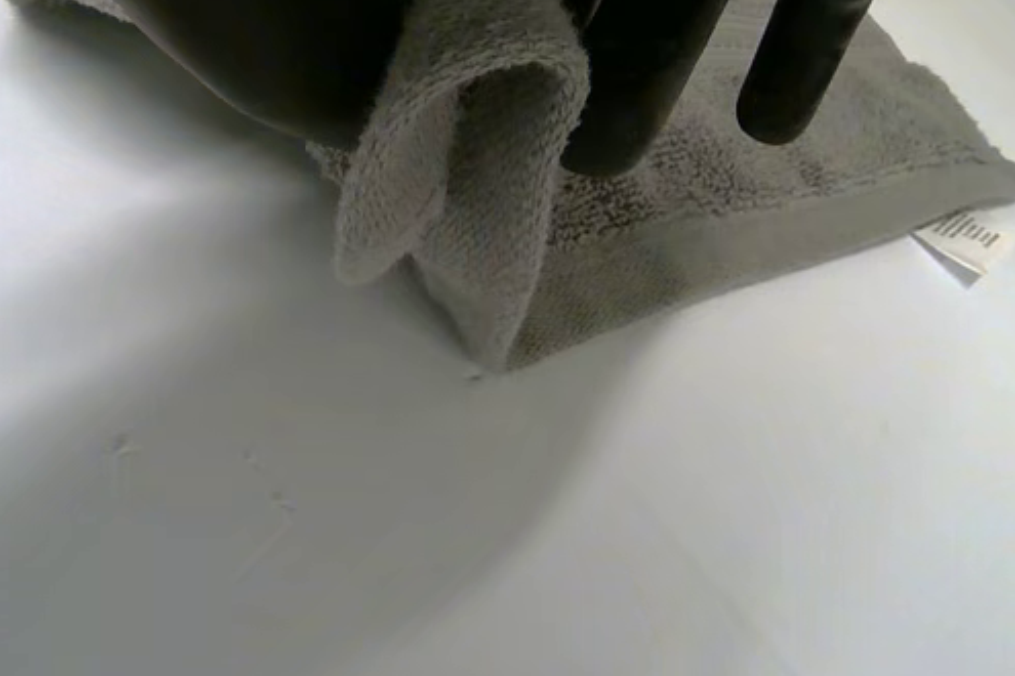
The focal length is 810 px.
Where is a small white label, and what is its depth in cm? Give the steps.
Pixel: (970, 242)
Edge pixels: (945, 218), (990, 263)
Size in the image = sqrt((990 - 945)^2 + (263 - 218)^2) = 64 px
Physical size ≈ 2.0 cm
Depth = focal length * physical size / size in the image = 810 * 2.0 / 64 = 25.3 cm
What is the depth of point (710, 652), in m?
0.140
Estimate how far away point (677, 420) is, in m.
0.169
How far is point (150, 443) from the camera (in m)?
0.123
